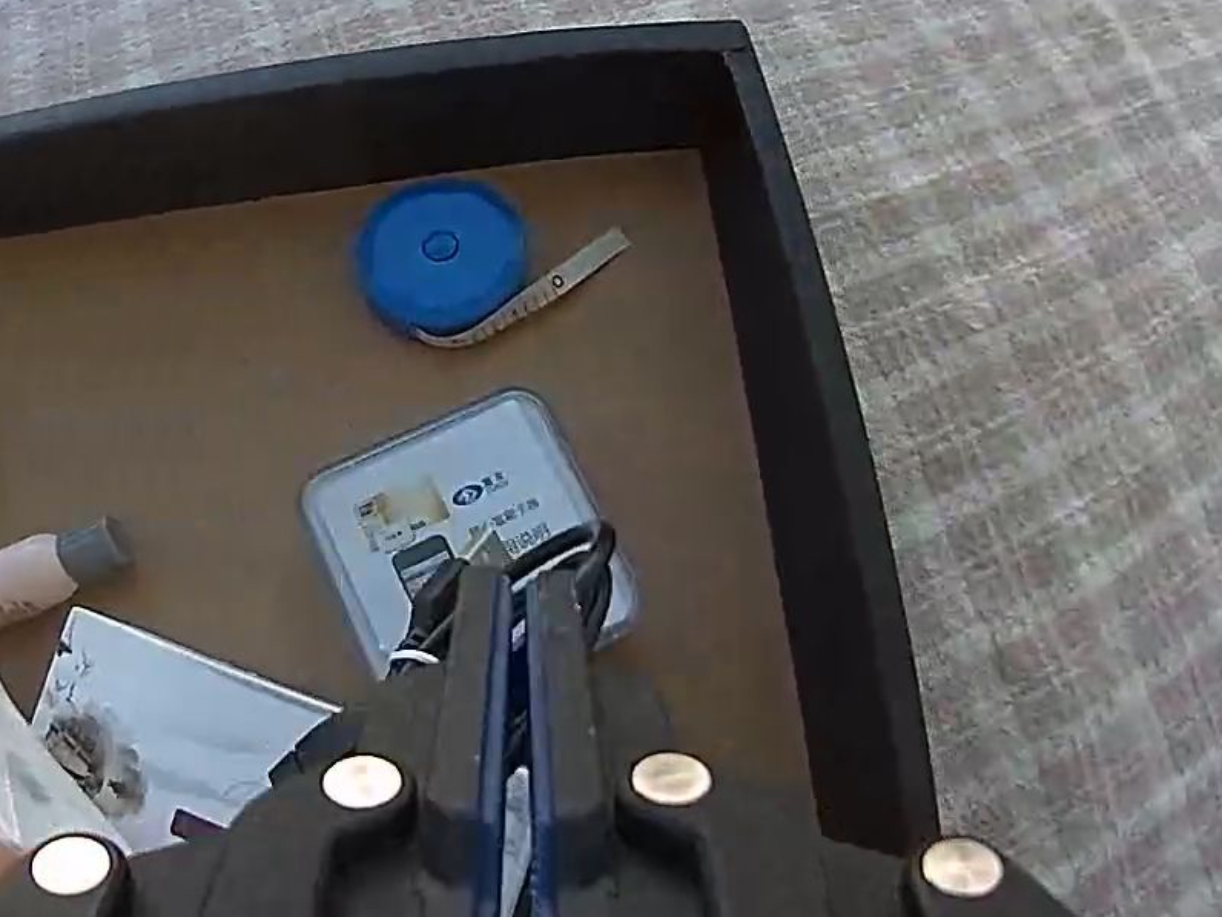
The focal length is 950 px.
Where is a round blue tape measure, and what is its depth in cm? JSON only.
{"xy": [441, 249], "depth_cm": 26.9}
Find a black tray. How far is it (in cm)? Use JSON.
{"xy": [364, 117], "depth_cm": 26.9}
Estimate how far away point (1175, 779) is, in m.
0.21
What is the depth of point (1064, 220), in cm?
29.0
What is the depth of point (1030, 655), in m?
0.23
